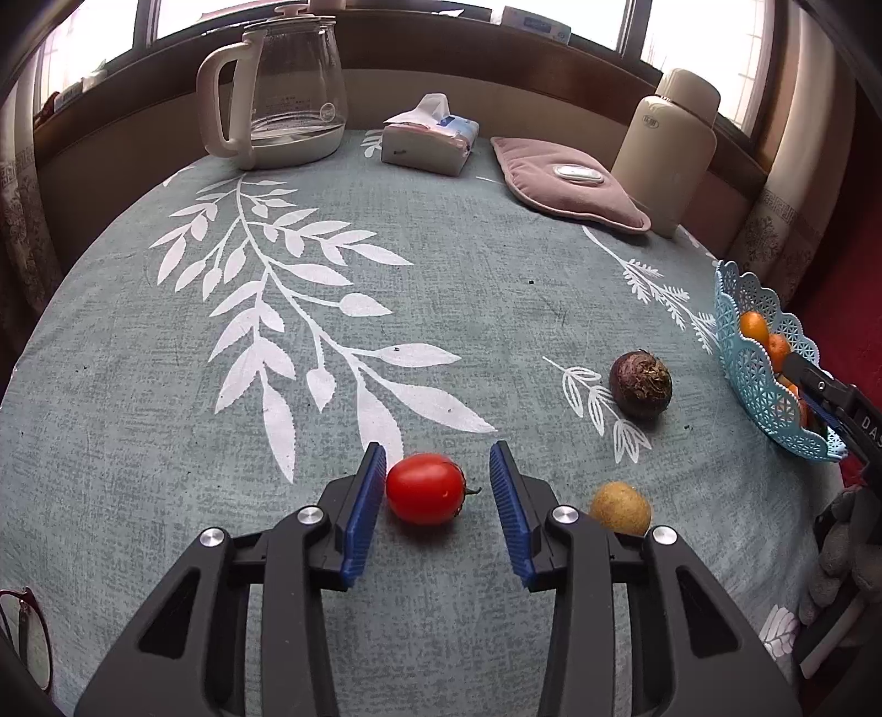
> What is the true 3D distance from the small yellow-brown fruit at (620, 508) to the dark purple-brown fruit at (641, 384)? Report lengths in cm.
About 7.5 cm.
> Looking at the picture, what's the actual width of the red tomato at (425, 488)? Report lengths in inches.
1.1 in
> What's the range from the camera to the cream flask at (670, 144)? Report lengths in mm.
279 mm from the camera.
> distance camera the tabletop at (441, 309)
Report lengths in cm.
19.2 cm.
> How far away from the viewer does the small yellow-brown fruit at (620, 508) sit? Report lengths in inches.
The small yellow-brown fruit at (620, 508) sits about 4.3 in away.
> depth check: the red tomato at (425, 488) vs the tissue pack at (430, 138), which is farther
My answer is the tissue pack.
